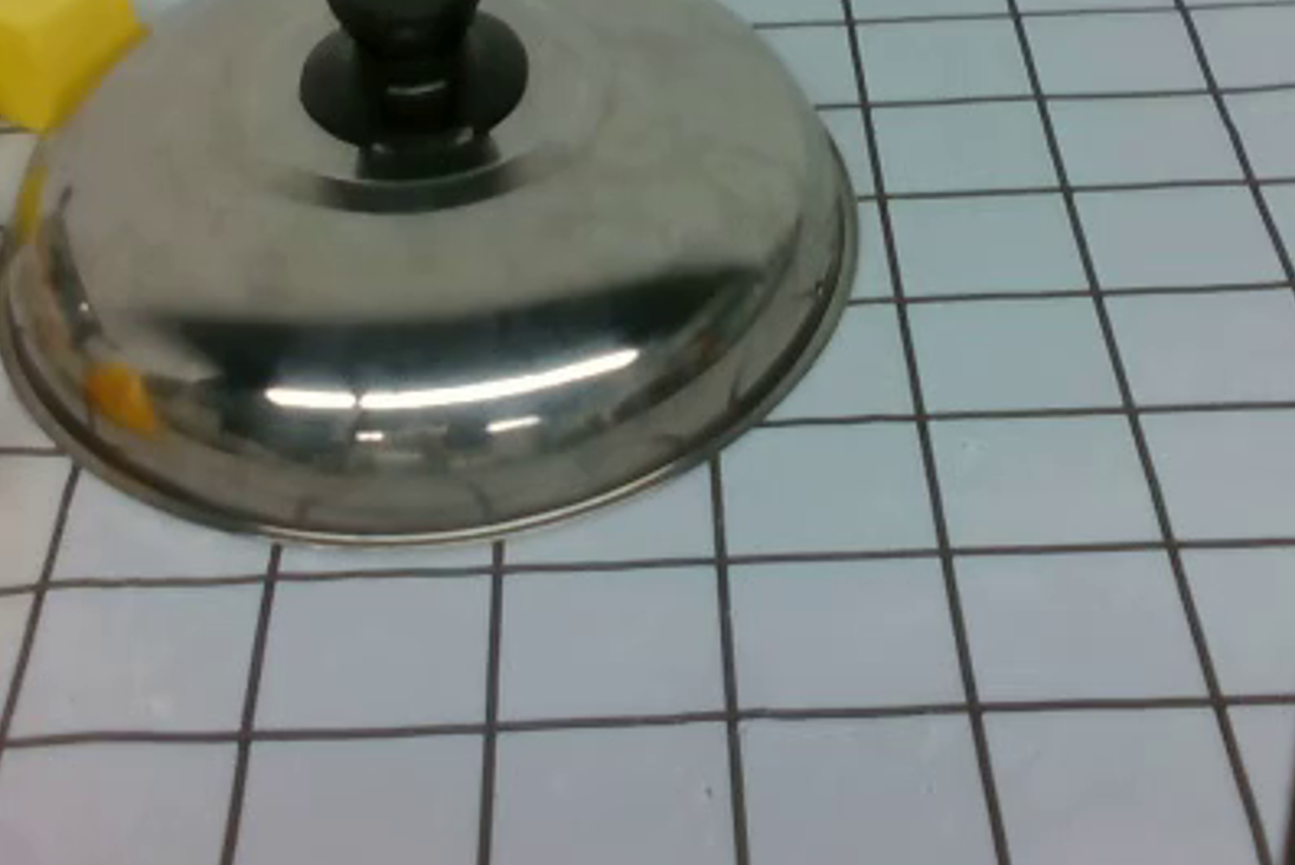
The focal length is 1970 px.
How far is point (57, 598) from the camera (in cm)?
42.2
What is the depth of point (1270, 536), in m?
0.438
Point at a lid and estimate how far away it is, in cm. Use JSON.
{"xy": [432, 259], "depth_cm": 43.5}
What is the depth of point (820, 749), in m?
0.396
